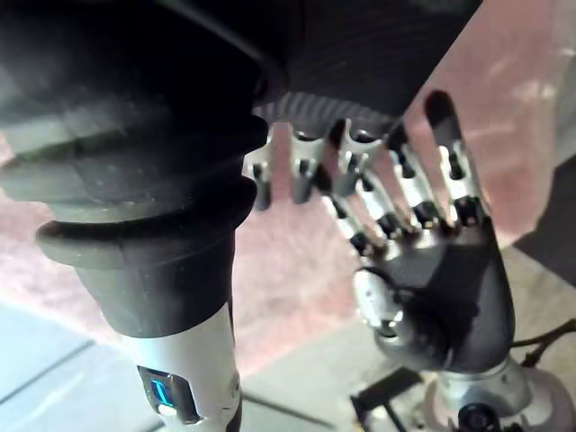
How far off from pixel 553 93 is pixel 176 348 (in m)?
0.467

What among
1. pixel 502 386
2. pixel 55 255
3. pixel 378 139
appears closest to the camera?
pixel 55 255

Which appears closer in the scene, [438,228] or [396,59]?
[396,59]

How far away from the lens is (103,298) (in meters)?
0.066

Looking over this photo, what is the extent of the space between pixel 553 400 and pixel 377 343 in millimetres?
189

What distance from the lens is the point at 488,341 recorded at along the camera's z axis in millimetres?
170

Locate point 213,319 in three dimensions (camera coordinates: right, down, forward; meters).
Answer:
(-0.019, 0.026, 0.077)

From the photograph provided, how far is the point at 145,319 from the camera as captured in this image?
0.224 ft

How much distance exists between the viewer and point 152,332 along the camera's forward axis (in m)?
0.071

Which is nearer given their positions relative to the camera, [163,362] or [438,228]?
[163,362]

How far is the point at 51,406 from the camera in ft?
1.085

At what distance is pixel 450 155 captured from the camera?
0.516 feet

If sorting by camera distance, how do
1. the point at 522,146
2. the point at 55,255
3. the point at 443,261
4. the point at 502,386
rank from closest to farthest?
the point at 55,255 → the point at 443,261 → the point at 502,386 → the point at 522,146

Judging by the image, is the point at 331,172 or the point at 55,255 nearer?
the point at 55,255

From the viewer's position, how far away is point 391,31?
60 mm

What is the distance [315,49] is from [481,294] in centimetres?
17.3

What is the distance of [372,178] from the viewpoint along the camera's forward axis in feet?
0.550

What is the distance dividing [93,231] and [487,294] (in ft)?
0.652

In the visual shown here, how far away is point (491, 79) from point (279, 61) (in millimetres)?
310

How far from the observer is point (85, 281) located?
2.52 inches

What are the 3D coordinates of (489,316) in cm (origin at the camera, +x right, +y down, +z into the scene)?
(12.8, 5.5, 16.6)

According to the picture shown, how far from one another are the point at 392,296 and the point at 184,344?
0.120 meters

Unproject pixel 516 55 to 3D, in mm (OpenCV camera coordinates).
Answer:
(224, -163, 253)
